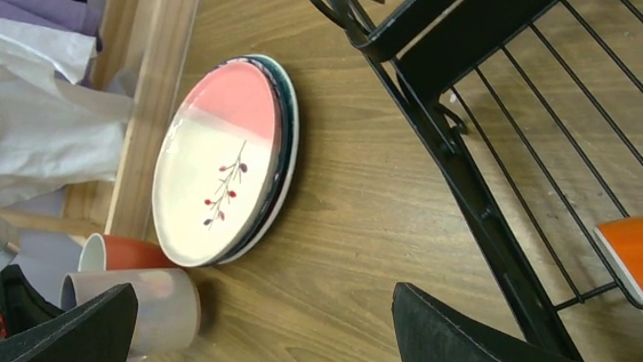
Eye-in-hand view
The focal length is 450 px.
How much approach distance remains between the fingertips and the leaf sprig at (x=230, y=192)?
0.219 meters
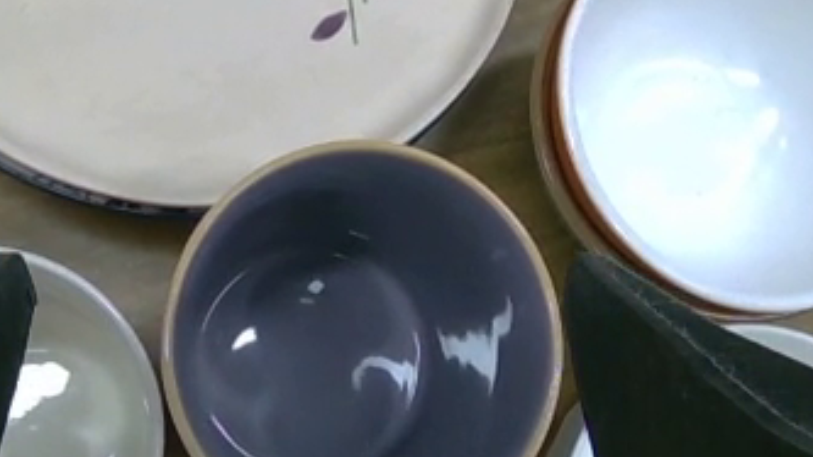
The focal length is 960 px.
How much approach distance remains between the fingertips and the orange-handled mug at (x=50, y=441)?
0.037 meters
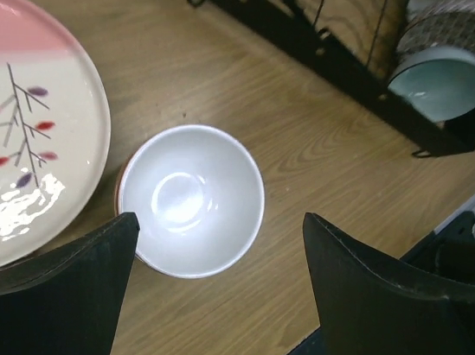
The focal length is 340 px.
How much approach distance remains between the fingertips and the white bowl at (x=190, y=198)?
0.100 meters
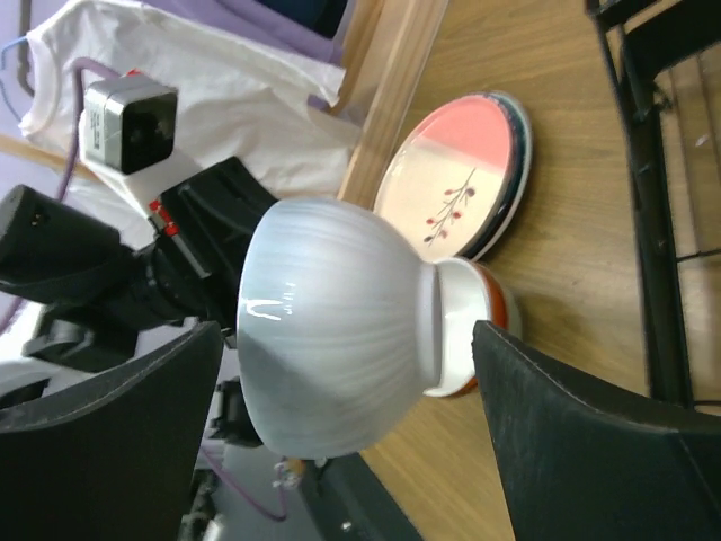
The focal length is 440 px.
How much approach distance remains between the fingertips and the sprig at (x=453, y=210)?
0.260 meters
